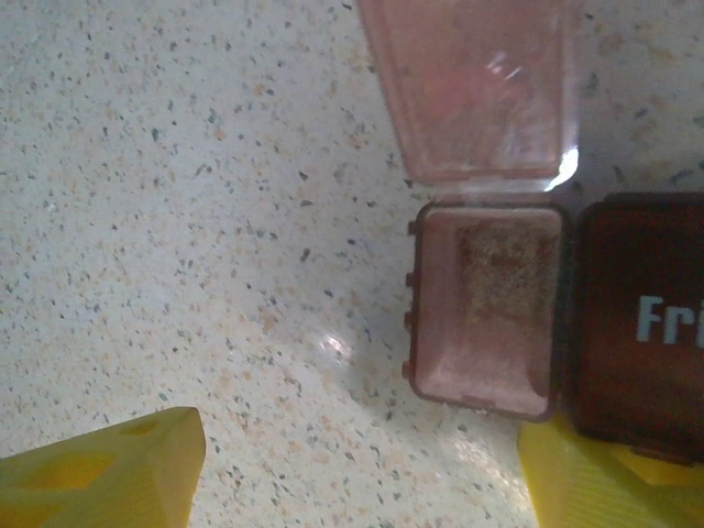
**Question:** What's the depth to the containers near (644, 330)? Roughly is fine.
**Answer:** 70 millimeters

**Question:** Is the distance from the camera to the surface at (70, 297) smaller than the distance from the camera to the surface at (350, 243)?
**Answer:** no

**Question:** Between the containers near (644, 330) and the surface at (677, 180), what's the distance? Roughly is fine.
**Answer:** 31 millimeters

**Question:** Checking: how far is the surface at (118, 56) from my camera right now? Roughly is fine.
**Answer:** 152 millimeters

